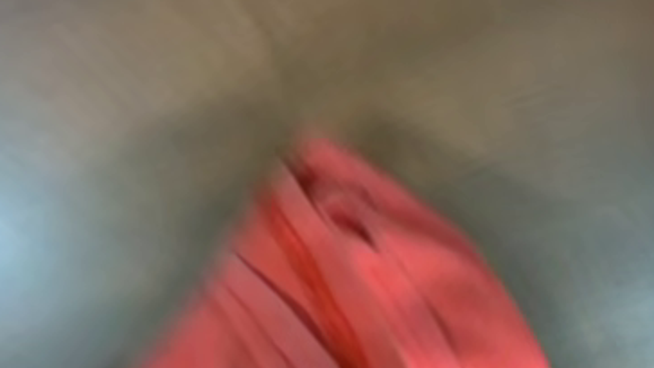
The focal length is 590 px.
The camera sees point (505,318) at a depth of 22 centimeters.
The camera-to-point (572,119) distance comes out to 22 centimeters.
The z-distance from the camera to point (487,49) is 21 centimeters.
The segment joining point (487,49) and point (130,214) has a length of 15 centimeters.
